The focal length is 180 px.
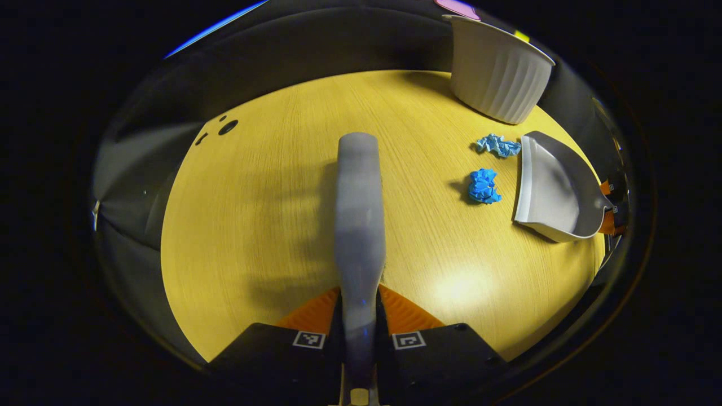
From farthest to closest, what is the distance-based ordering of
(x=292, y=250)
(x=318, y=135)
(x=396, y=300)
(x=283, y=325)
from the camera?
(x=318, y=135) > (x=292, y=250) > (x=396, y=300) > (x=283, y=325)

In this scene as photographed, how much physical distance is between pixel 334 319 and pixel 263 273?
11.7 cm

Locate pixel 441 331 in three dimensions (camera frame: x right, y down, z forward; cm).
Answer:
(4.3, 7.4, 6.7)

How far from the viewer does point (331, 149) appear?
0.731 feet

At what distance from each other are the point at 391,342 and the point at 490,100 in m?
0.386

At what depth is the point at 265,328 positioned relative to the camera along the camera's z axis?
2.61 inches

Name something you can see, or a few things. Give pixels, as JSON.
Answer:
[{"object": "broom", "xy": [359, 225]}]

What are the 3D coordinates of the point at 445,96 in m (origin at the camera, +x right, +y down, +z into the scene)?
(0.173, -0.261, 0.276)

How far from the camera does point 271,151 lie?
0.759ft

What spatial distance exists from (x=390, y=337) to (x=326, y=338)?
0.033 metres

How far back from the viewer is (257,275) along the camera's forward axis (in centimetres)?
16.5

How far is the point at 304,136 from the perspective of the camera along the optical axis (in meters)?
0.237

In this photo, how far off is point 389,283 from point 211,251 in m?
0.233

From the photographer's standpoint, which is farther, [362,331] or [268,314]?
[268,314]

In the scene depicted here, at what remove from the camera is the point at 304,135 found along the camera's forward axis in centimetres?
23.9

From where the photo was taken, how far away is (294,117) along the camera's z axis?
0.855 ft

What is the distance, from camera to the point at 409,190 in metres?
0.195

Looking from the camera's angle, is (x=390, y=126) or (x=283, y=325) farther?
(x=390, y=126)
